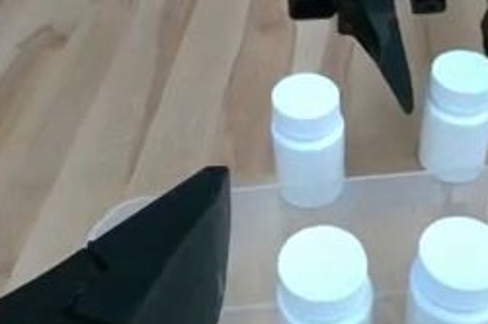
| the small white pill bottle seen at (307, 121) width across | 3.8 centimeters |
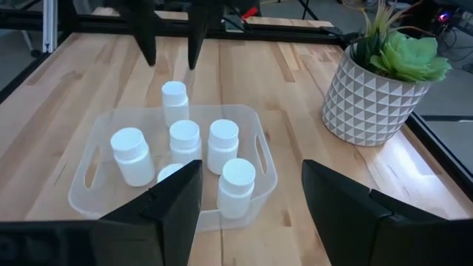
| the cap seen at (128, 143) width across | 3.4 centimeters |
